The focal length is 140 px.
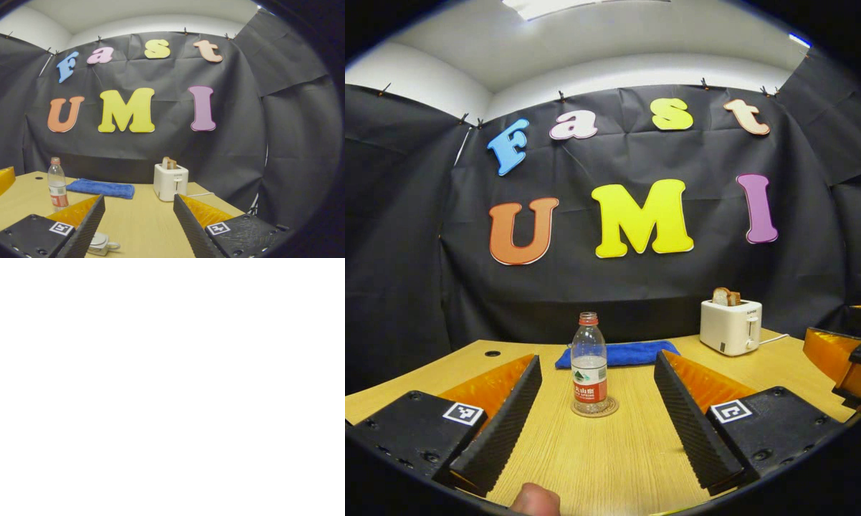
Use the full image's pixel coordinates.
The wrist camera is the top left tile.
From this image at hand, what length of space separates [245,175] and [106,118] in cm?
96.6

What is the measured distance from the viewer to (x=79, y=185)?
1.594 ft

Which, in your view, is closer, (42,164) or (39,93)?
(42,164)

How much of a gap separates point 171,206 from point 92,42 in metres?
1.571

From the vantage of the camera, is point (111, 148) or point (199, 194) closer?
point (199, 194)

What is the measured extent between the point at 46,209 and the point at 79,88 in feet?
2.999

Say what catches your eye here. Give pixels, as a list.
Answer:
- handle (102, 243)

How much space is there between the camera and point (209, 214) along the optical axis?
9.3cm

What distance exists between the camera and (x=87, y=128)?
72.9 cm

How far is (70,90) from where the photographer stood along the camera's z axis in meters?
0.768

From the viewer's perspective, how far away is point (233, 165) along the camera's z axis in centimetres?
74.3

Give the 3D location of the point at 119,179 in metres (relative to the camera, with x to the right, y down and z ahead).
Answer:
(-0.311, 0.351, 0.713)

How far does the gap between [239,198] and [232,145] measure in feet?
1.304

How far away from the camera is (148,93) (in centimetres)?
80.4

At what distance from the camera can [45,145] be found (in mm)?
632

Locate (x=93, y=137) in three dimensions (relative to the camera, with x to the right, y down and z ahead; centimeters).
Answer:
(-47.8, 6.0, 72.2)

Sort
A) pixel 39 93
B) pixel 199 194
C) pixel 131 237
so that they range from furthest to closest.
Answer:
pixel 39 93, pixel 199 194, pixel 131 237

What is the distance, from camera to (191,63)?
2.761 feet
